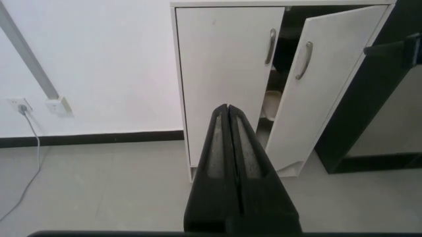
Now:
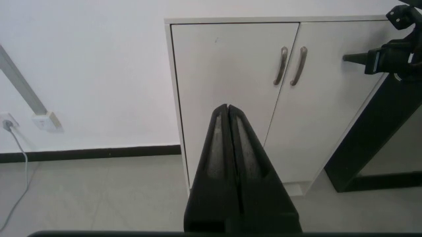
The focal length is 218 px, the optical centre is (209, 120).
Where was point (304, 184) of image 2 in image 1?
[297, 165]
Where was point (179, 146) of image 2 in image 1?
[181, 132]
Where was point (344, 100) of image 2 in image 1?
[328, 80]
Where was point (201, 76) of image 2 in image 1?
[201, 55]
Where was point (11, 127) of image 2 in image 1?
[25, 111]
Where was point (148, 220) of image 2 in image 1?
[151, 198]
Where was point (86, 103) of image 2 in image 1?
[95, 89]
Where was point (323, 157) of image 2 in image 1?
[313, 136]
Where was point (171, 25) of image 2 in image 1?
[176, 8]
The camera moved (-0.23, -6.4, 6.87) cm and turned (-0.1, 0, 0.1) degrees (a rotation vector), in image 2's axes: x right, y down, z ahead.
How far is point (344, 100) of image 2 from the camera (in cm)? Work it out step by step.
Same point in image 1: (328, 80)
Lens distortion: small
Without the rotation = (328, 80) rotated by (0.1, 0, -0.1) degrees = (328, 79)
Parallax in y = 79 - 100 = -21 px
Pixels from centre = 79 - 120 = -41 px
Depth = (focal length * move down - pixels from centre * move ahead) / parallax = (218 * (-6.4) - (-41) * 6.87) / (-21) = (-1395.2 - (-281.67)) / (-21) = -1113.53 / (-21) = 53.0 cm
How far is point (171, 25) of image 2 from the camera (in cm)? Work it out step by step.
Same point in image 1: (176, 8)
Lens distortion: small
Without the rotation = (176, 8) rotated by (0.1, 0, -0.1) degrees = (176, 8)
Parallax in y = 8 - 25 = -17 px
Pixels from centre = 8 - 120 = -112 px
Depth = (focal length * move down - pixels from centre * move ahead) / parallax = (218 * (-6.4) - (-112) * 6.87) / (-17) = (-1395.2 - (-769.44)) / (-17) = -625.76 / (-17) = 36.8 cm
